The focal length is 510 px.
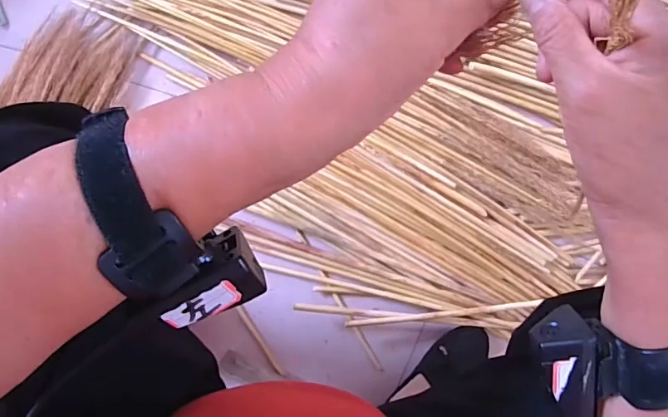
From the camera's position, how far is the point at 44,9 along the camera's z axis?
0.622 metres

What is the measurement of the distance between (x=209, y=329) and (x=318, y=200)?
0.220 m

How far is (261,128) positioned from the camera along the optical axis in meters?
0.178

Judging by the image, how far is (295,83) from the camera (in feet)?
0.597

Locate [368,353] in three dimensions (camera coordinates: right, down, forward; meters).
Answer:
(0.045, 0.187, 0.643)

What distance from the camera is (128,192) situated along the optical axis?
173mm

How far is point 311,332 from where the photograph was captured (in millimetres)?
643

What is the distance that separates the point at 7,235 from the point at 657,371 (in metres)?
0.290

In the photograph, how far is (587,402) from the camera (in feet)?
0.782

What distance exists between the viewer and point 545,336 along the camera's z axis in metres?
0.238

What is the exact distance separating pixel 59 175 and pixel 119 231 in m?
0.031

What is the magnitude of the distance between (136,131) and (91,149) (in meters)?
0.018

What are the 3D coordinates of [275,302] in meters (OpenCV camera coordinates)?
(-0.074, 0.118, 0.631)

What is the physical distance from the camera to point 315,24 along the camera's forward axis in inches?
7.37

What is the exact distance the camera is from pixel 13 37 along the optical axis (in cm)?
62.8

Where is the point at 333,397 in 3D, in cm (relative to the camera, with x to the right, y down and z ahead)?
(0.0, 14.1, 36.4)
